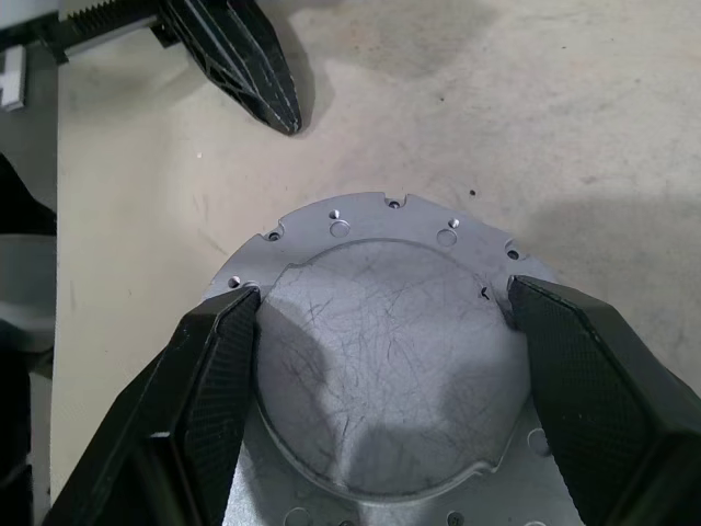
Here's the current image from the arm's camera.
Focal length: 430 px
the lid at x=382, y=378 range from camera (cm)	9
the point at x=664, y=229 range from camera (cm)	13
the point at x=214, y=116 range from camera (cm)	17
the point at x=328, y=427 range from camera (cm)	9
the point at x=525, y=113 range from camera (cm)	15
the point at x=471, y=159 range from camera (cm)	15
direct distance the lid at x=382, y=378–the point at x=664, y=229 (cm)	10
more remote of the point at x=585, y=235 and the point at x=531, y=341	point at x=585, y=235
